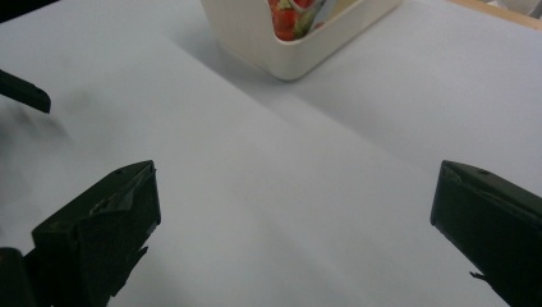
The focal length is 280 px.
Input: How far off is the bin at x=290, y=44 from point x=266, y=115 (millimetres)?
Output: 64 mm.
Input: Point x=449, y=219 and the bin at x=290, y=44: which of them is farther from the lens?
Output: The bin at x=290, y=44.
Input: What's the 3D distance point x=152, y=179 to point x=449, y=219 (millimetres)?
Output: 87 mm.
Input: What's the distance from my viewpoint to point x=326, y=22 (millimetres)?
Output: 237 mm.
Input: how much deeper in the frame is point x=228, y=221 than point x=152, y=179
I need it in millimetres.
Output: 117 mm.
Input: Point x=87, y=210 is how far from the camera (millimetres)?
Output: 60 mm.
